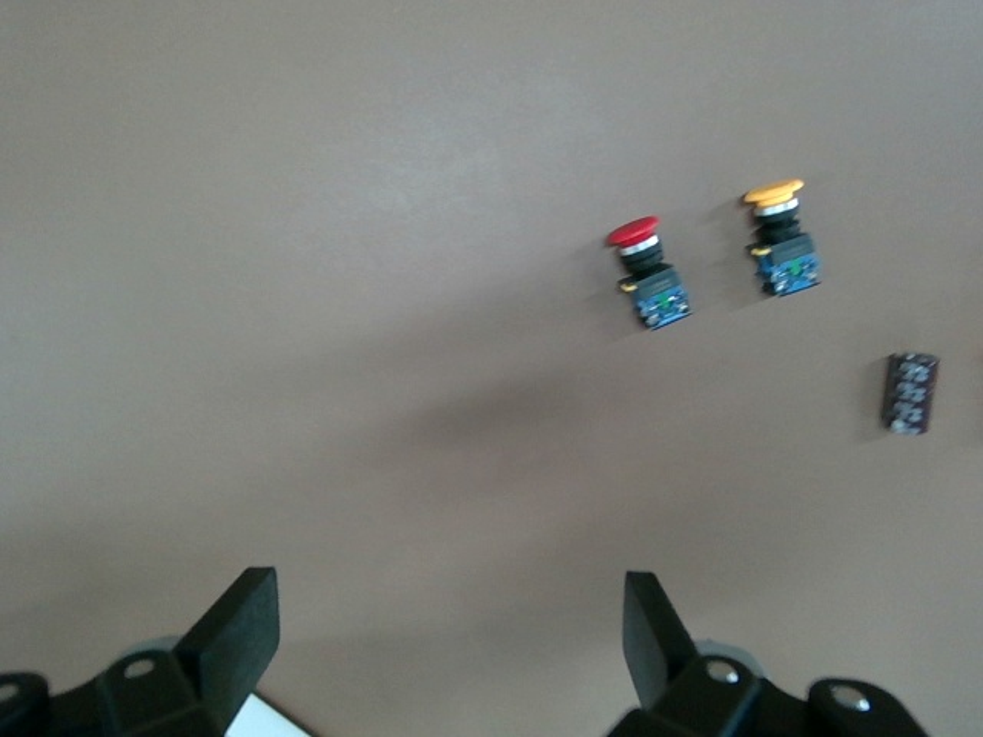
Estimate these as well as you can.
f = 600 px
up/down move to align with the red-capped button (tool frame) (mm):
130 up
the red-capped button horizontal side vs hand:
right
